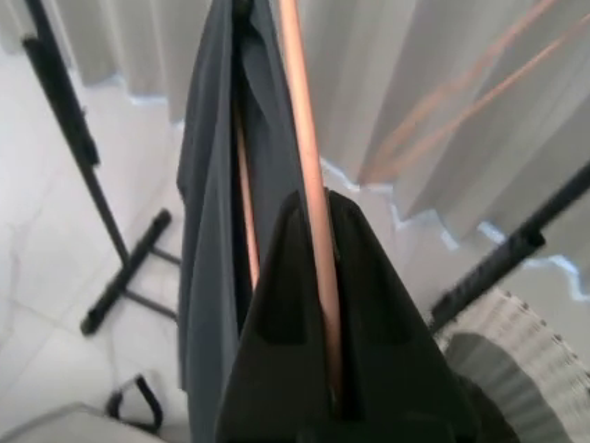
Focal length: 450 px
3D dist the spot at (168, 333) to the spot at (157, 222): 12.5 in
3D dist the spot at (585, 267) to the spot at (383, 64): 33.7 in
3D dist the spot at (528, 145) to the spot at (35, 324): 50.6 in
the spot at (585, 267) vs the spot at (35, 324) closest: the spot at (35, 324)
